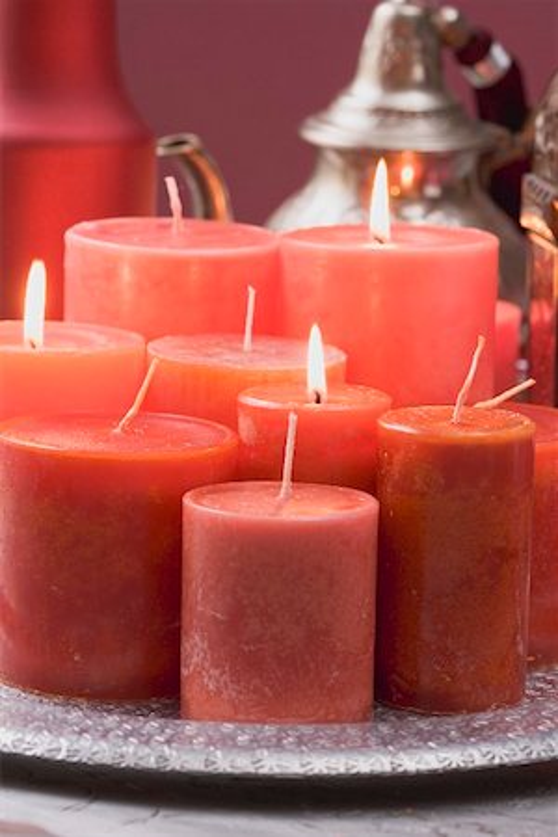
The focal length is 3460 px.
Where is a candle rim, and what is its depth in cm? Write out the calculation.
Location: (395, 242)
Endpoints: (279, 237), (497, 239)
Size in the image = √((497 − 279)² + (239 − 237)²) = 218 px
True size ≈ 8.5 cm
Distance from the camera = focal length × true size / size in the image = 3460 × 8.5 / 218 = 134.9 cm
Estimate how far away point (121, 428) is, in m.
1.248
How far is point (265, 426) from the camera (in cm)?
124.3
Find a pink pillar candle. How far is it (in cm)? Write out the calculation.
Location: (278, 603)
Endpoints: (276, 720), (279, 484)
Size in the image = √((279 − 276)² + (720 − 484)²) = 236 px
True size ≈ 8.2 cm
Distance from the camera = focal length × true size / size in the image = 3460 × 8.2 / 236 = 120.2 cm
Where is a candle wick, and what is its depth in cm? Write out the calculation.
Location: (467, 382)
Endpoints: (454, 423), (482, 337)
Size in the image = √((482 − 454)² + (423 − 337)²) = 90 px
True size ≈ 3.2 cm
Distance from the camera = focal length × true size / size in the image = 3460 × 3.2 / 90 = 123.0 cm
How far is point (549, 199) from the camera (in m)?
1.460
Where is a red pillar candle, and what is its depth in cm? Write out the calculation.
Location: (454, 558)
Endpoints: (451, 410), (451, 711)
Size in the image = 711 − 410 = 301 px
True size ≈ 10.7 cm
Distance from the camera = focal length × true size / size in the image = 3460 × 10.7 / 301 = 123.0 cm
